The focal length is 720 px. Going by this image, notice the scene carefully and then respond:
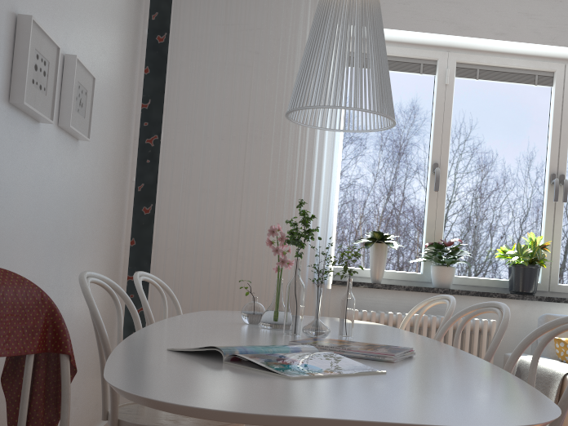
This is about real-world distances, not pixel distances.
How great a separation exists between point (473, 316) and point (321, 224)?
1882 millimetres

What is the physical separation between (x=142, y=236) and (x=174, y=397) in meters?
3.28

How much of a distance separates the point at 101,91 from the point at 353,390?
2561 mm

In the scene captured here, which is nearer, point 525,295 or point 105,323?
point 105,323

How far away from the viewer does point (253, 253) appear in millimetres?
4170

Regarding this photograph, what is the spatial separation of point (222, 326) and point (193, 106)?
7.18ft

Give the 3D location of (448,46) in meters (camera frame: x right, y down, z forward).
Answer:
(1.03, -1.04, 4.56)

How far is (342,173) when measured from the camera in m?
4.54

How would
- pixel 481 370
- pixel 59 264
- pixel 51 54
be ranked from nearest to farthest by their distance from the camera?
pixel 481 370 → pixel 51 54 → pixel 59 264

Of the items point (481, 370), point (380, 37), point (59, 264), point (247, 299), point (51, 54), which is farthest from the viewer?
point (247, 299)

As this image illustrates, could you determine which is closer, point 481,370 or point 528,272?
point 481,370

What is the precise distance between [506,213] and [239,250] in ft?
5.65

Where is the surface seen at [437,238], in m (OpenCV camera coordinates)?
(0.96, 0.16, 4.49)

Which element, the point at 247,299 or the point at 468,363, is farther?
the point at 247,299

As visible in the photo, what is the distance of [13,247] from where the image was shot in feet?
7.80

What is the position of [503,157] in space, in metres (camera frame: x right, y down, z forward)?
(1.40, -0.35, 4.58)

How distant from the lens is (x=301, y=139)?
4201 millimetres

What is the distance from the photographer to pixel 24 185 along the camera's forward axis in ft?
8.05

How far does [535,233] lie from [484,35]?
4.17 feet

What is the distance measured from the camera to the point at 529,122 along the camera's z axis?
460 centimetres

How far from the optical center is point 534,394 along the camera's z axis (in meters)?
1.31

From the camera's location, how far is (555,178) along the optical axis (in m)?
4.52

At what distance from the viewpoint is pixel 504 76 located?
181 inches
